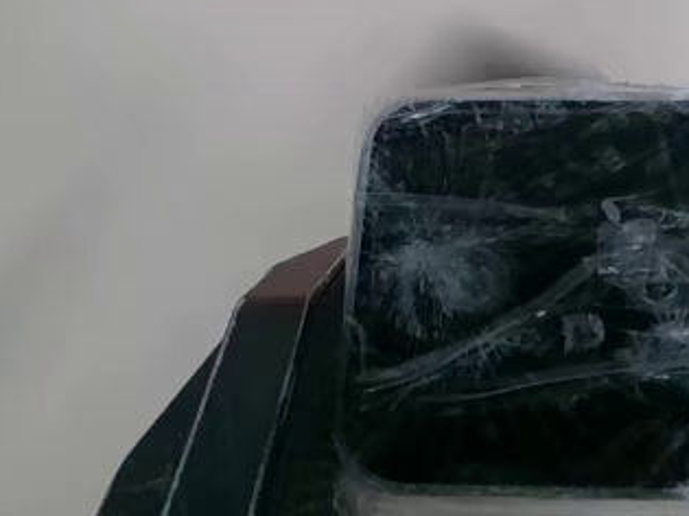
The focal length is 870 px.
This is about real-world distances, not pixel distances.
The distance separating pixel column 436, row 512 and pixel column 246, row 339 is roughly two centimetres.
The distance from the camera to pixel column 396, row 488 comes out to seven centimetres.
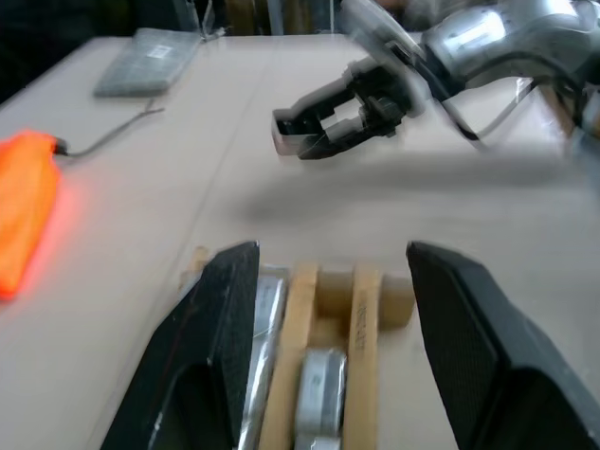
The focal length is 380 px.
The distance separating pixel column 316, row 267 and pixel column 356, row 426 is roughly eleven centimetres.
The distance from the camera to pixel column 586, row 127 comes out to thirty-three centimetres.
